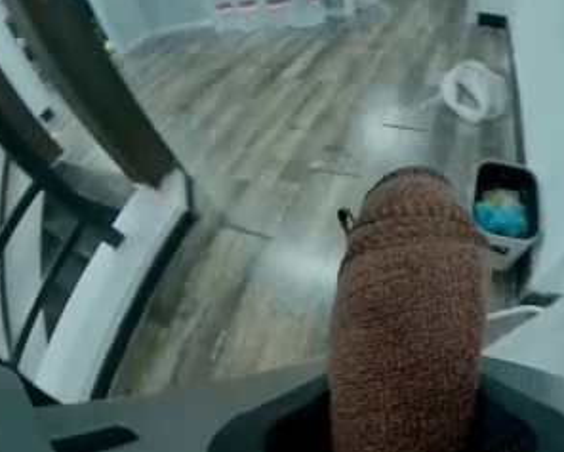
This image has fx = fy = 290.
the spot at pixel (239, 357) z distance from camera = 783 mm.
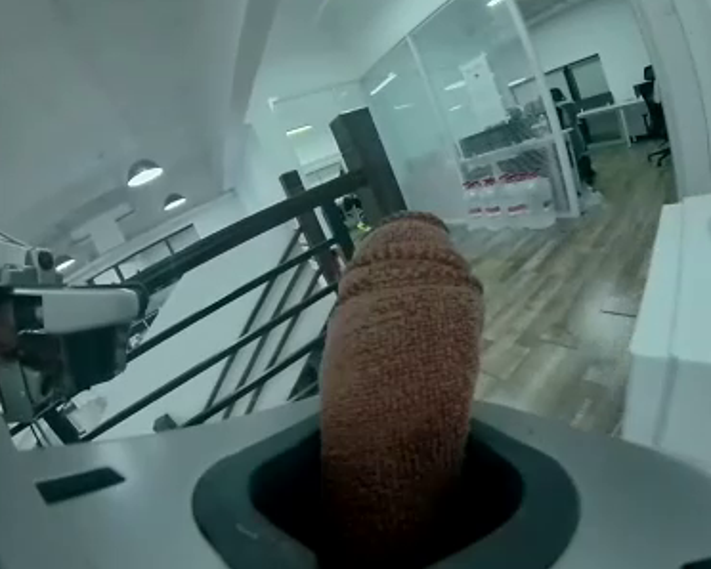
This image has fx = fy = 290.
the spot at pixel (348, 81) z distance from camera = 3429 mm.
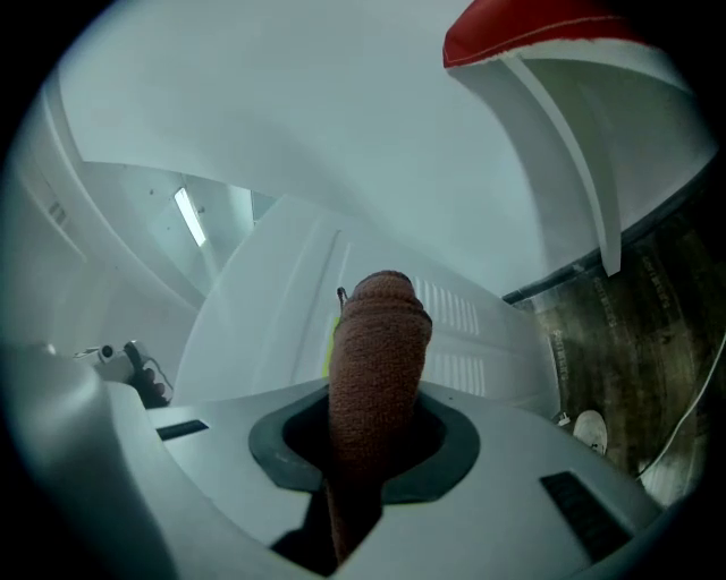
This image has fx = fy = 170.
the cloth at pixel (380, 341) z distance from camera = 71 mm.
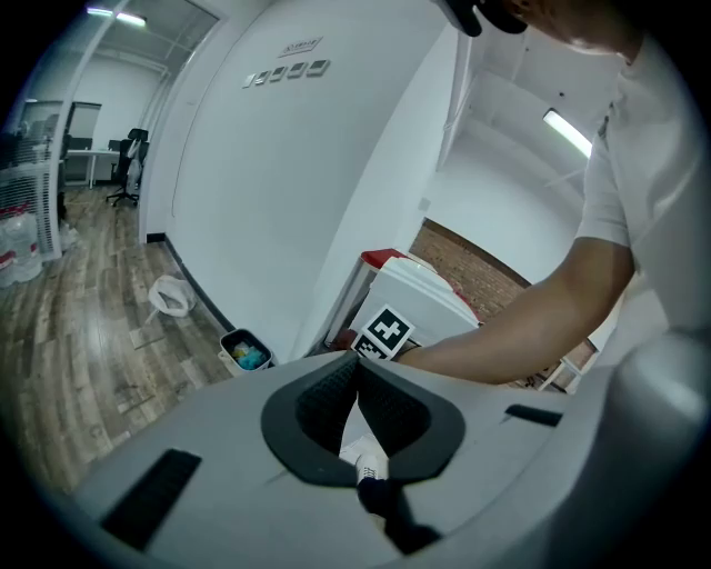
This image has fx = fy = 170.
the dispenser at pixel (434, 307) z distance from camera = 342 mm.
